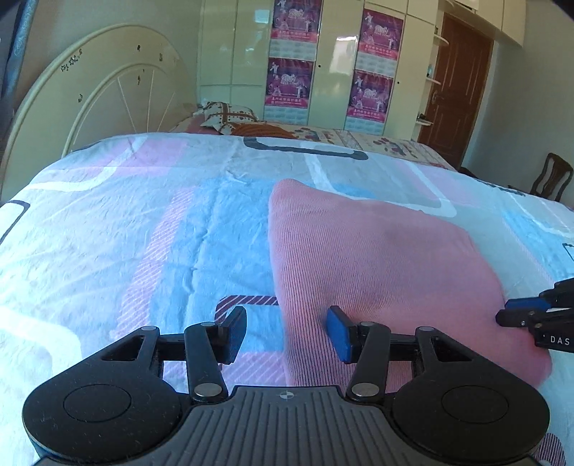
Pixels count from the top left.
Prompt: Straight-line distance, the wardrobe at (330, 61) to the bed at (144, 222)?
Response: Around 89.3 in, point to point.

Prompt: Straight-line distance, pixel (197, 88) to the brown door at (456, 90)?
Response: Around 112.1 in, point to point.

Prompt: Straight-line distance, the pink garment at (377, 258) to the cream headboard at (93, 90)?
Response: Around 38.5 in, point to point.

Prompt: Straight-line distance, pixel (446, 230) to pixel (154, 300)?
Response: Around 12.0 in, point to point.

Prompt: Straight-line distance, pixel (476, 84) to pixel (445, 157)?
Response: Around 44.9 in, point to point.

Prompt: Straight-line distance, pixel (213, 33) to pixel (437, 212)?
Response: Around 88.3 in, point to point.

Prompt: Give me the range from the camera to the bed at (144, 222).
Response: 10.2 in.

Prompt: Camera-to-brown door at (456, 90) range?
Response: 91.9 in from the camera.

